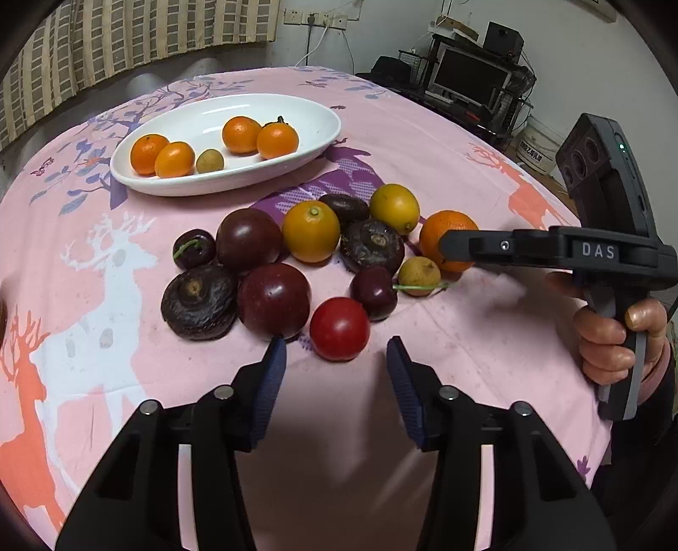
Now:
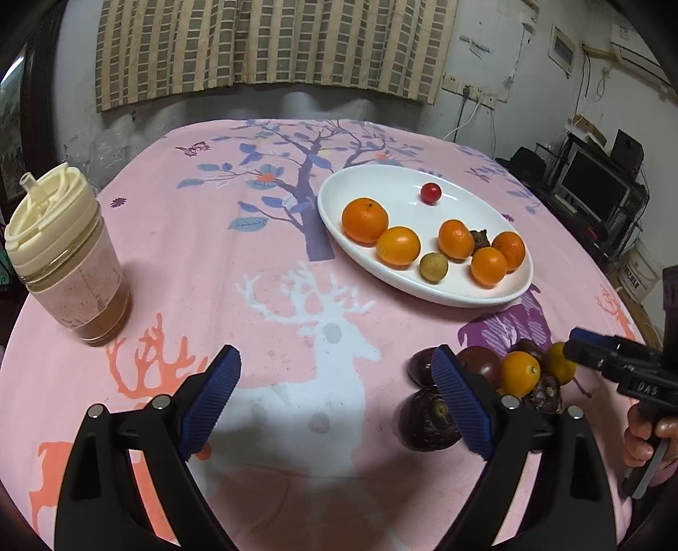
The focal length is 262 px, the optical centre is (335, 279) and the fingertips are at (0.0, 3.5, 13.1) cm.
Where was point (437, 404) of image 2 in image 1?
[189, 282]
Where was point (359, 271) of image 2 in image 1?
[146, 198]
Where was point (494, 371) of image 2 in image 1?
[258, 230]
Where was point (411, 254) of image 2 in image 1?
[184, 162]
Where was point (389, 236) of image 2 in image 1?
[162, 155]
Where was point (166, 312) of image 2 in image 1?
[20, 300]
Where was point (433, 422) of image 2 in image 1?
[183, 302]
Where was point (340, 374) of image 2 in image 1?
[121, 290]
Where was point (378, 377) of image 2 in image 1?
[154, 281]
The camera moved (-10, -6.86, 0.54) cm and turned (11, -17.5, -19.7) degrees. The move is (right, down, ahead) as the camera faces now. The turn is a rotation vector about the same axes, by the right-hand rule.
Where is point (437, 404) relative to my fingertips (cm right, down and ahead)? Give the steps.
In image 1: (189, 282)
Lens distortion: too large to triangulate
Depth by eye ≈ 13.6 cm
Right of the camera ≈ 6.1 cm
Down from the camera ≈ 7.5 cm
Offset = (right, down, depth) − fingertips = (6.1, 7.5, 13.6) − (0.0, 3.5, 13.1) = (6.1, 4.0, 0.5) cm
Between the fingers? no
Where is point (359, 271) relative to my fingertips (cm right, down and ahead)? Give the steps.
In image 1: (146, 198)
Lens distortion: too large to triangulate
Depth by eye ≈ 23.3 cm
Right of the camera = (x − centre x) × depth / focal length = (359 − 335) × 23.3 / 262 = 2.1 cm
Down from the camera = (y − centre y) × depth / focal length = (271 − 279) × 23.3 / 262 = -0.7 cm
Offset = (right, down, depth) − fingertips = (2.1, -0.7, 23.3) − (0.0, 3.5, 13.1) = (2.1, -4.2, 10.2) cm
Between the fingers? no
